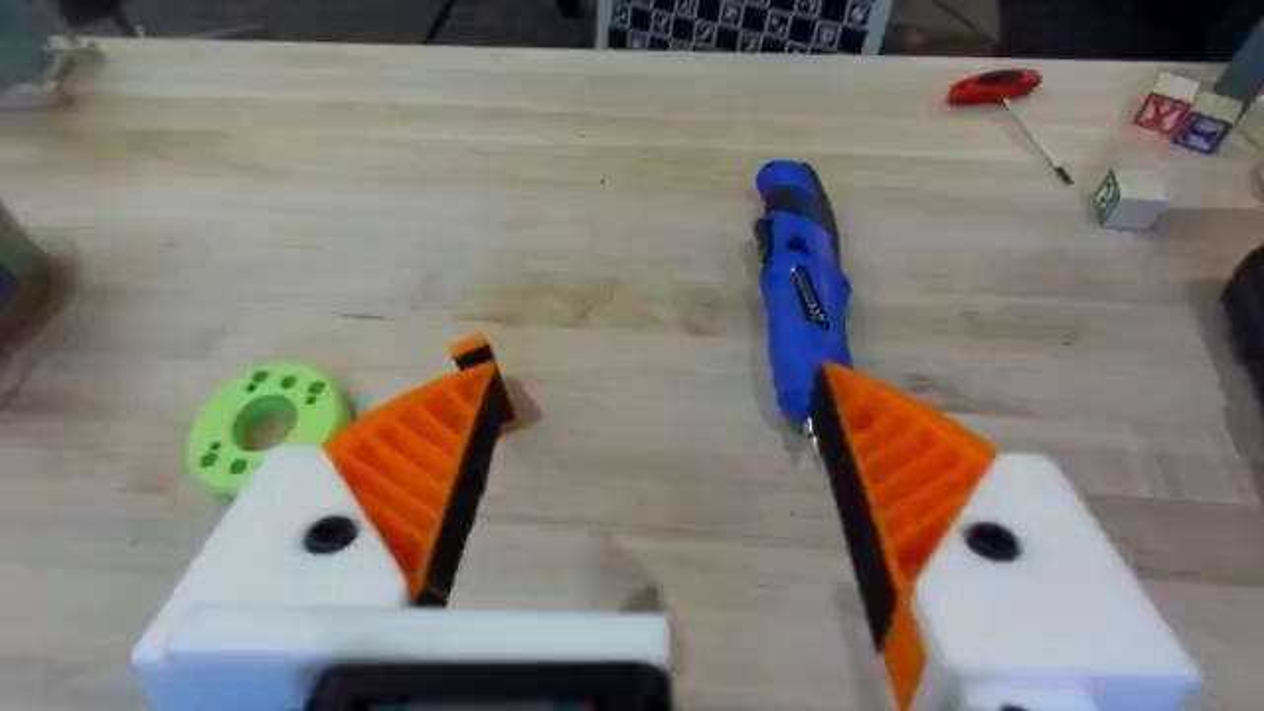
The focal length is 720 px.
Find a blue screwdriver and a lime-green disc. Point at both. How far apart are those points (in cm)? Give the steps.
Blue screwdriver: at (804, 287), depth ≈ 43.6 cm
Lime-green disc: at (287, 392), depth ≈ 43.8 cm
Gap across the image ≈ 32.0 cm
Depth gap = 43.8 - 43.6 = 0.2 cm
Total distance = √(gap across the image² + depth gap²) = √(32.0² + 0.2²) = 32.0 cm
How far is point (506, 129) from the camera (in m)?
0.60
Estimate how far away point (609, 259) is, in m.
0.51
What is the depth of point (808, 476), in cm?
41.6
